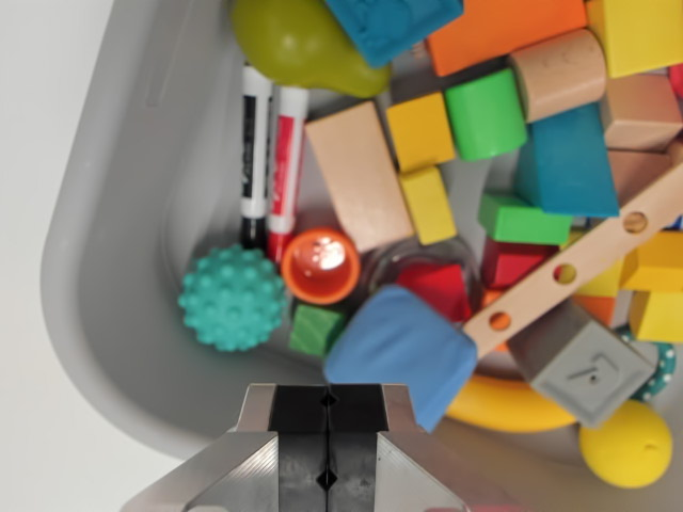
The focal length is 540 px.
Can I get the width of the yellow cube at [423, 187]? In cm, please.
2.4 centimetres
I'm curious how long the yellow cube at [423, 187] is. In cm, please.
4.5 centimetres
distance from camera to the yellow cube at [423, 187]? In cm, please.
32.4 centimetres
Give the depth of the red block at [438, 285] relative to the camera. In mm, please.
350 millimetres
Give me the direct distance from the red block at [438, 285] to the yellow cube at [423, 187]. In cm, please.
6.7 centimetres
